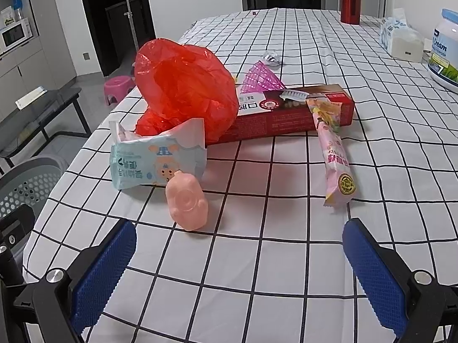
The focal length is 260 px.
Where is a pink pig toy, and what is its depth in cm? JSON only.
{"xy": [188, 201], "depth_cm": 20.7}
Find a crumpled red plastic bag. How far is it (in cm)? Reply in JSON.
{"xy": [188, 88], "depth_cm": 19.5}
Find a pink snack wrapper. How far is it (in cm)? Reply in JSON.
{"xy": [335, 159], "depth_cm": 22.3}
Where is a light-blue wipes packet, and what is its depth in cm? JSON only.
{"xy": [155, 163], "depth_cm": 22.7}
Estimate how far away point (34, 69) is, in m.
2.01
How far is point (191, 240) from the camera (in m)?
0.21
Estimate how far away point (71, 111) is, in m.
2.08
